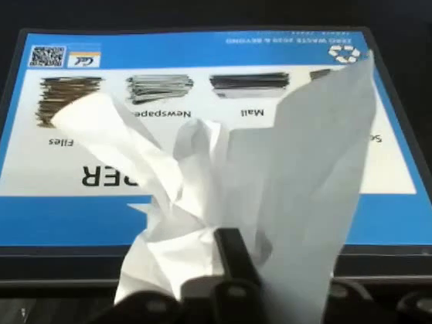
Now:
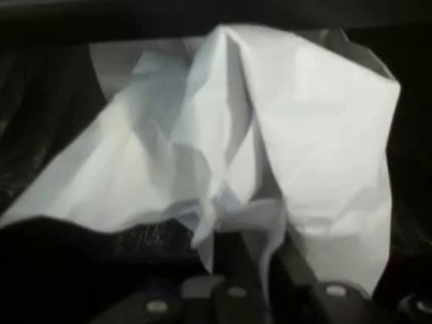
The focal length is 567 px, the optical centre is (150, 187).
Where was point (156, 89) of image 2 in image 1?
hidden
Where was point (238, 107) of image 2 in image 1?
out of view
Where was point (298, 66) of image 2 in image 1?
hidden
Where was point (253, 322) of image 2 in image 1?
on the gripper
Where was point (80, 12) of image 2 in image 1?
[89, 287]
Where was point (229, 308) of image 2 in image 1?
on the gripper
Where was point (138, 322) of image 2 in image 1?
on the gripper
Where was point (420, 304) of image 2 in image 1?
on the gripper
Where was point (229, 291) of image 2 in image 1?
on the gripper
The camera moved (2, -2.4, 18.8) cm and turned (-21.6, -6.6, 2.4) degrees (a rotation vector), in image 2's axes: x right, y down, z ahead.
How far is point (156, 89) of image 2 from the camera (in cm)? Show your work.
Same point in image 1: hidden, so can't triangulate
Depth ≈ 15.5 cm
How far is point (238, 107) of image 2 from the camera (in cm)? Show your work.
Same point in image 1: out of view, so can't triangulate
Depth ≈ 13.8 cm
